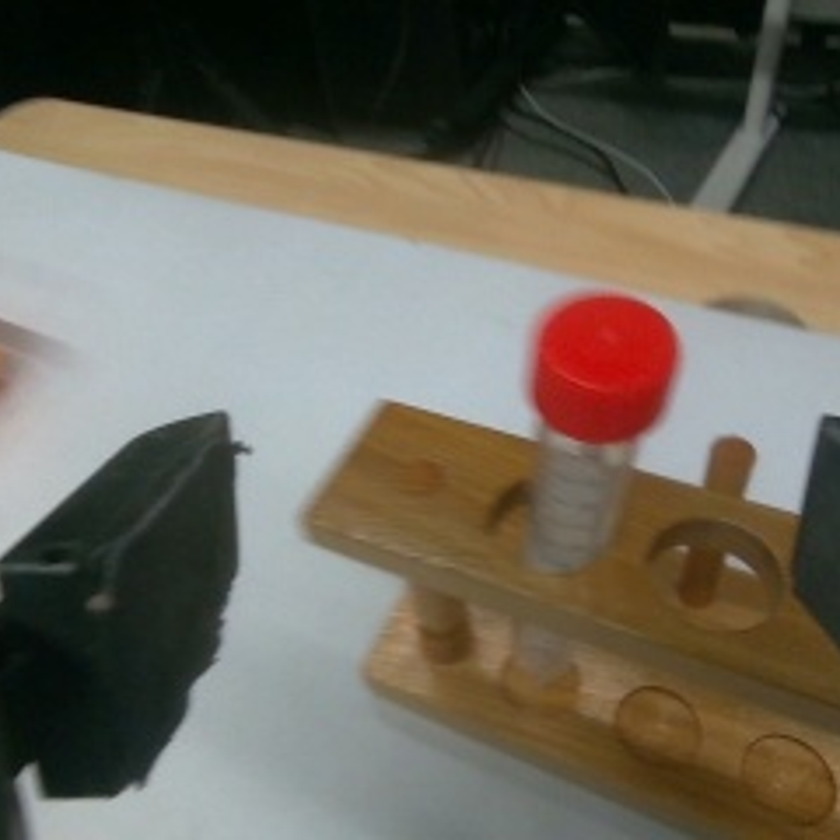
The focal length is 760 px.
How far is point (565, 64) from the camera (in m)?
1.889
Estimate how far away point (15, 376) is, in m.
0.321
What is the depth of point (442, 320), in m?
0.315
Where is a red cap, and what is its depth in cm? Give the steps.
Position in the image: (607, 341)
Edge pixels: (578, 438), (624, 299)
Size in pixels = √((624 - 578)² + (438 - 299)²) = 146 px
True size ≈ 2.1 cm
Distance from the camera = focal length × true size / size in pixels = 760 × 2.1 / 146 = 10.9 cm
